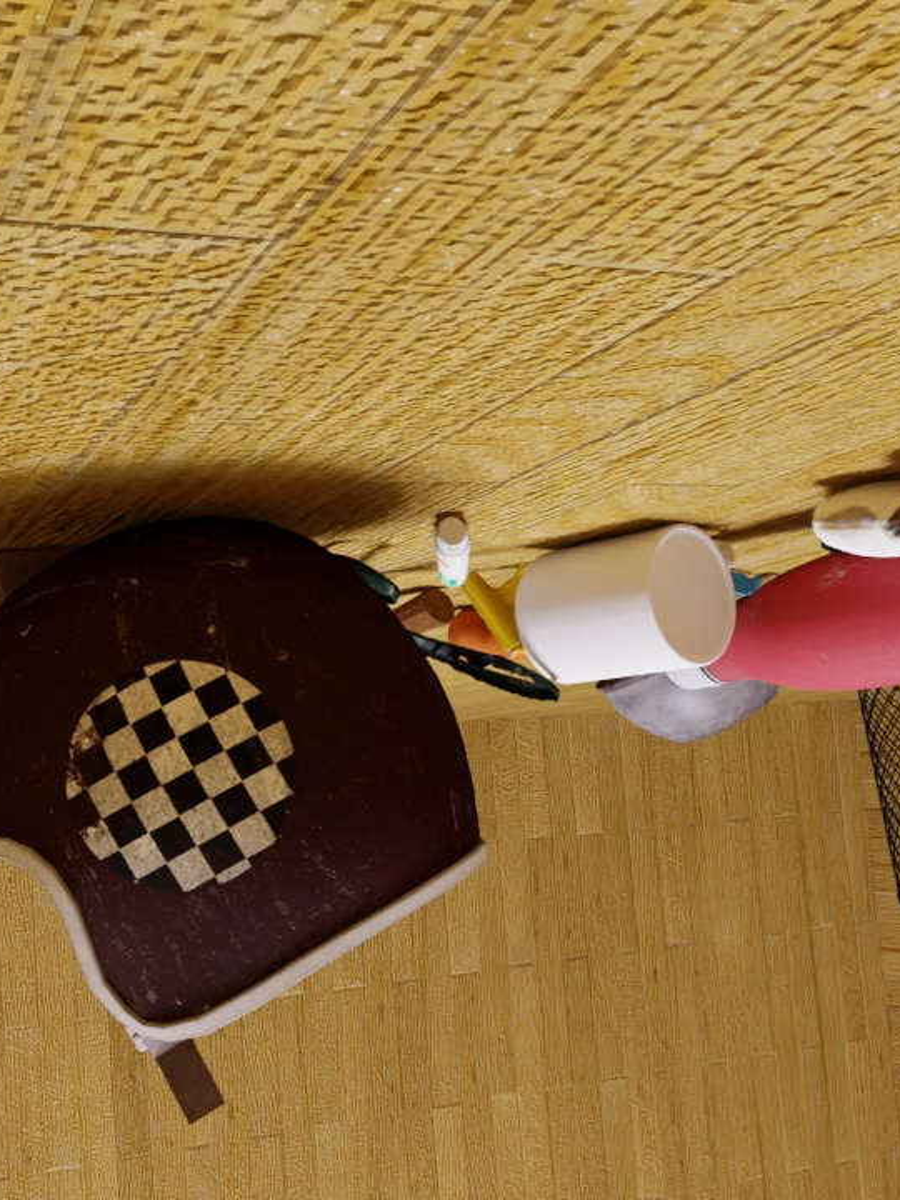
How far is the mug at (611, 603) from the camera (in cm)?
82.4
